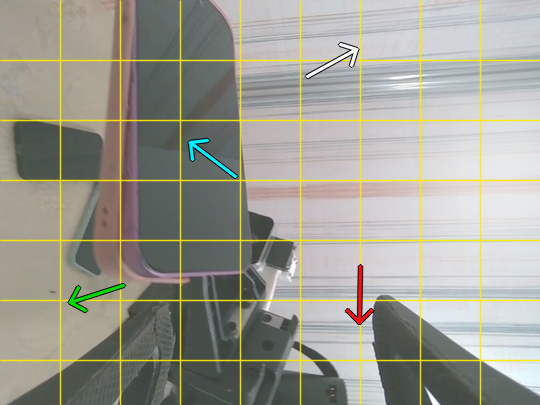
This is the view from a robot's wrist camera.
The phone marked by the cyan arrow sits 14cm from the camera.
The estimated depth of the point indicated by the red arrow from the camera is 70cm.
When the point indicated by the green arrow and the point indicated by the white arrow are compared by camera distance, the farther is the point indicated by the white arrow.
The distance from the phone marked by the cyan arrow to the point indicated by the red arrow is 67cm.
